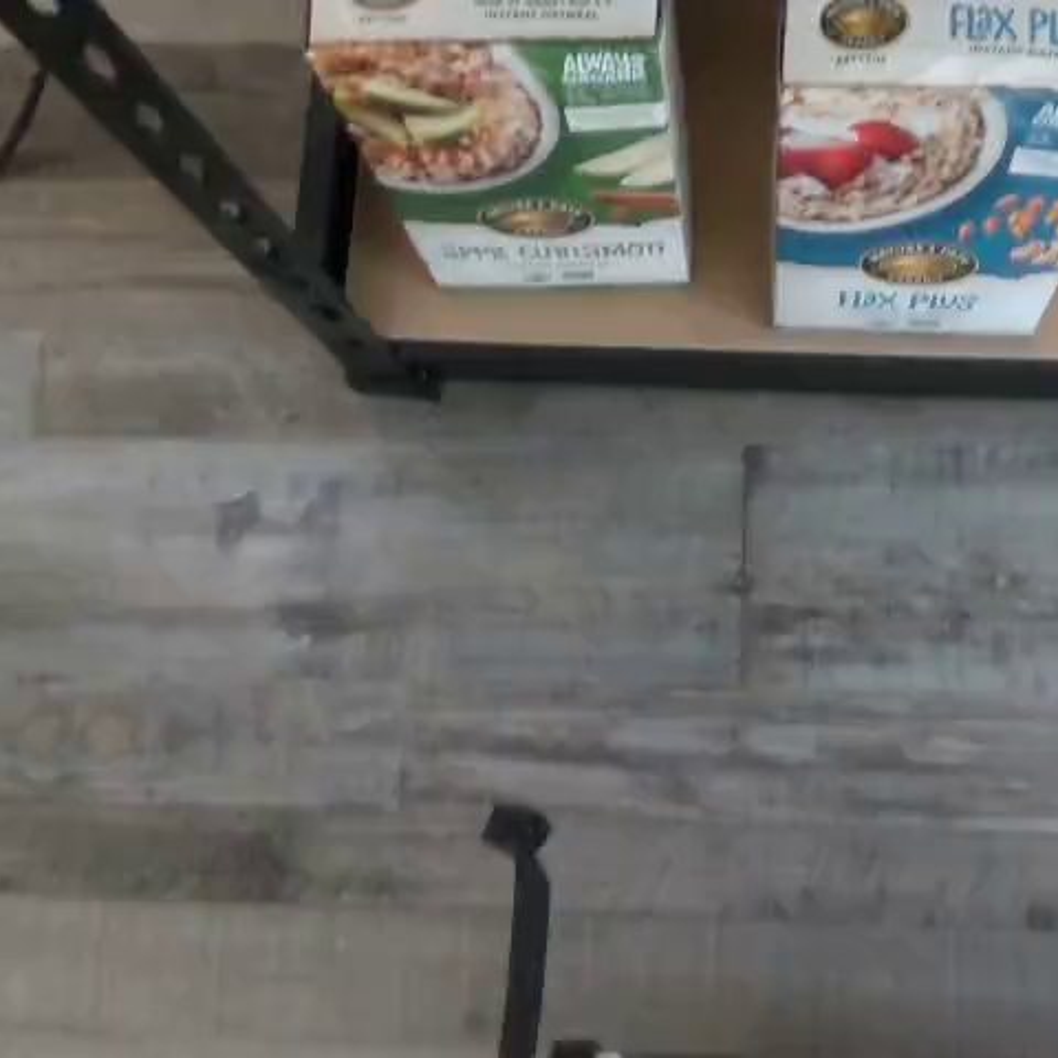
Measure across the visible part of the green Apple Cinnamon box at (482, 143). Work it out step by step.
True span ≈ 12.5 cm
Opposite edges: (360, 143), (682, 143)
Apparent span = 682 - 360 = 322 px
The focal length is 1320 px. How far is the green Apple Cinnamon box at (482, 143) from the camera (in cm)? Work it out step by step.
Distance = focal length × true span / apparent span = 1320 × 12.5 / 322 = 51.2 cm
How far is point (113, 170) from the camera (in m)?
0.774
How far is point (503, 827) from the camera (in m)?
0.698
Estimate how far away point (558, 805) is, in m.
0.698
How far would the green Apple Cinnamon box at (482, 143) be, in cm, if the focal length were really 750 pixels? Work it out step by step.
Distance = focal length × true span / apparent span = 750 × 12.5 / 322 = 29.1 cm
